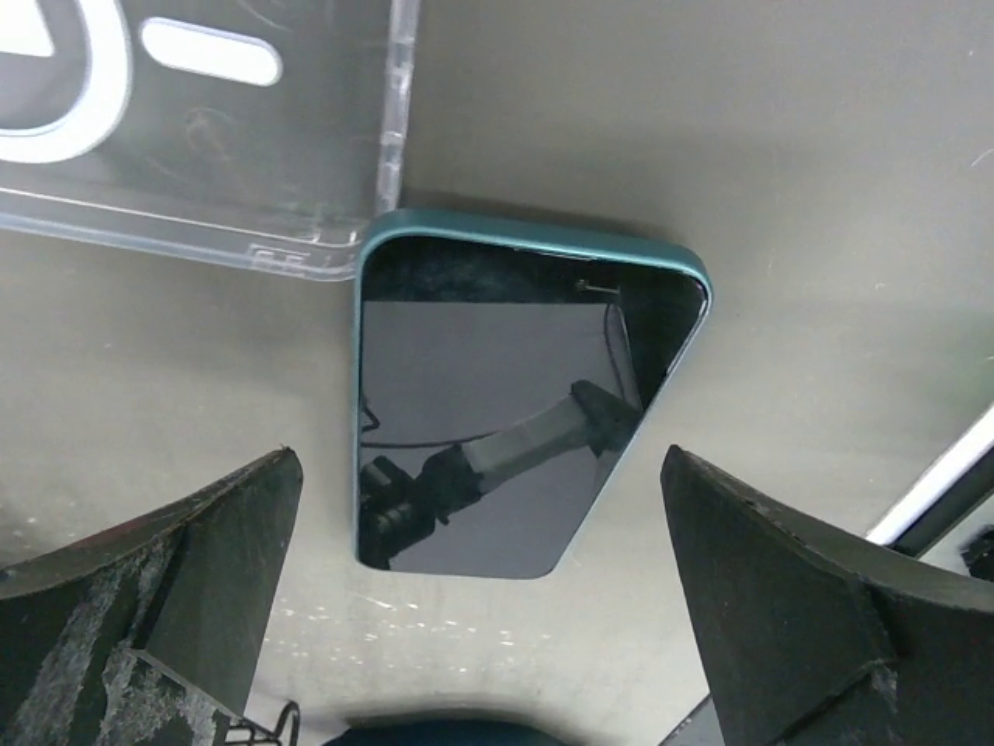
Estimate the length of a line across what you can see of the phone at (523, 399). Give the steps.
Actual size ≈ 7.3 cm
Opposite edges: (356, 386), (647, 410)
Size in pixels = sqrt((647 - 356)^2 + (410 - 386)^2) = 292 px
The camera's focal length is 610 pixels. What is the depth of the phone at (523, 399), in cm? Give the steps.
Distance from the camera = focal length * actual size / size in pixels = 610 * 7.3 / 292 = 15.2 cm
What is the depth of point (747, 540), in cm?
10.1
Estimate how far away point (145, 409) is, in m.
0.17
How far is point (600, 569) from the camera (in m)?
0.23
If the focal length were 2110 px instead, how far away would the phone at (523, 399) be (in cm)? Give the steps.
Distance from the camera = focal length * actual size / size in pixels = 2110 * 7.3 / 292 = 52.8 cm
